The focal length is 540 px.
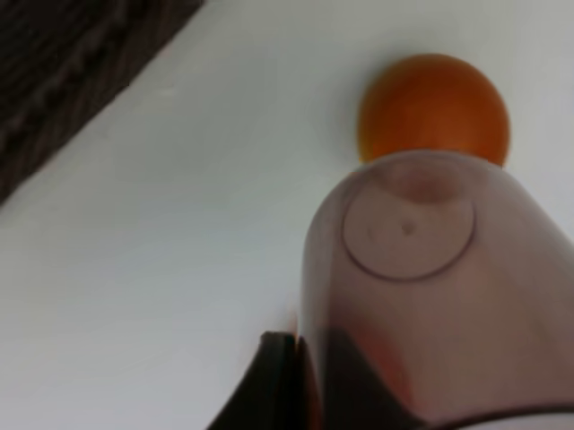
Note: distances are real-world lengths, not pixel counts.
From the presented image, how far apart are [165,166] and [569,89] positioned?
199 mm

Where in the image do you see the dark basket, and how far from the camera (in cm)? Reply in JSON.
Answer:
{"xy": [64, 64], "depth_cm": 25.7}

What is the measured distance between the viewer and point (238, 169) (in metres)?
0.28

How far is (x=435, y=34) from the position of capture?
257 mm

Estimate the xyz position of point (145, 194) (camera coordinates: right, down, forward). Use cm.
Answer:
(-7.3, -0.9, 28.5)

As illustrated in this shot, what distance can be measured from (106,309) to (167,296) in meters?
0.04

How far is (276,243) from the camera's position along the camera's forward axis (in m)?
0.29

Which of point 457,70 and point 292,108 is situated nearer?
point 457,70

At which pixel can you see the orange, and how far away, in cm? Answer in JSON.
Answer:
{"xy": [434, 107], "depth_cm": 21.8}

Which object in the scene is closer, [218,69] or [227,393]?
[218,69]

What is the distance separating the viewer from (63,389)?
31.5 centimetres

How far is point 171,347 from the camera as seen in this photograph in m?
0.30

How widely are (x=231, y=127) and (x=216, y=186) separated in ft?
0.10

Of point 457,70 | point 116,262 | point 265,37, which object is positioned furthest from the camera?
point 116,262

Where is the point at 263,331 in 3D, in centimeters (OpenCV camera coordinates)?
(-1.2, 6.5, 29.7)

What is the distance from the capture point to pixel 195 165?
0.916 ft

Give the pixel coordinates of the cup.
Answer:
(422,296)

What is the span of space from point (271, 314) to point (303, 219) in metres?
0.06

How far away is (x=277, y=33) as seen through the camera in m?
0.26

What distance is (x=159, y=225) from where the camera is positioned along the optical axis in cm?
28.8
